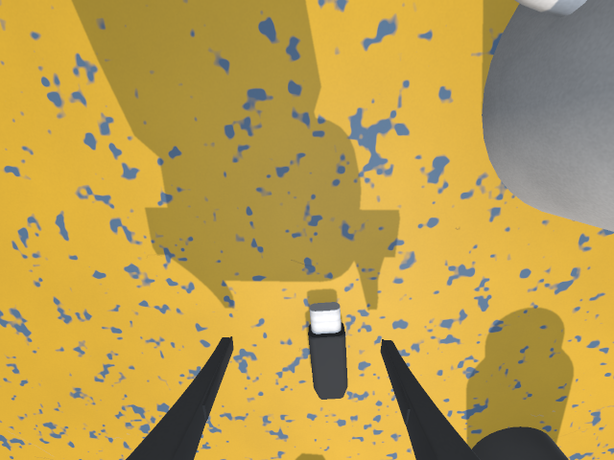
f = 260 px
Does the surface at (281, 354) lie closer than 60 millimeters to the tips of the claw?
Yes
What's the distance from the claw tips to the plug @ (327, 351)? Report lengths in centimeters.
1.2 centimeters
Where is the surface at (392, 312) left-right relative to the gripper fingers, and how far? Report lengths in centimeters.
3.7 centimeters right
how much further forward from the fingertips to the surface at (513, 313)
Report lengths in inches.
0.6 inches
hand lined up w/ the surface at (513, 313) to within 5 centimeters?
No
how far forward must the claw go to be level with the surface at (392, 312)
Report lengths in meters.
0.014 meters
